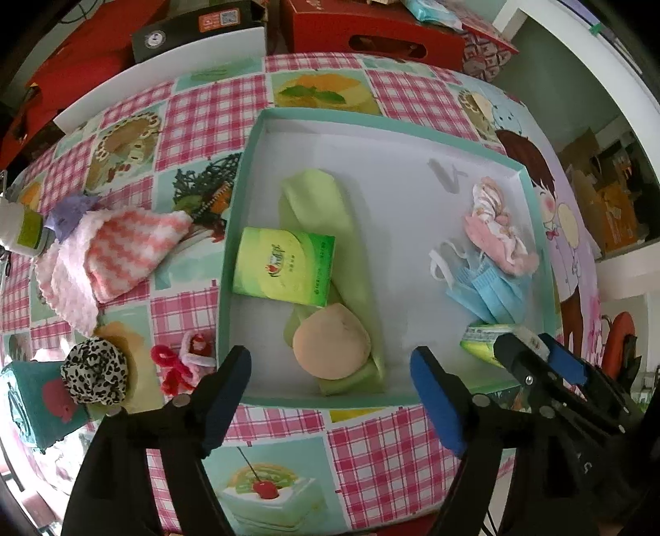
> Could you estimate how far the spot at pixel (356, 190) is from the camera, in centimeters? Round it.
20 cm
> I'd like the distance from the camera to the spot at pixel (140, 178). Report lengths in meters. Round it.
0.19 m
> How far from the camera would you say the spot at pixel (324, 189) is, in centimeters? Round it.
19 cm
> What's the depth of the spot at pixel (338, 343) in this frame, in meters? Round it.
0.16 m
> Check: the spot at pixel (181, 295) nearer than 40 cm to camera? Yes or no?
yes
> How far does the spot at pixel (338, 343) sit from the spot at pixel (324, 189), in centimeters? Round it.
12 cm
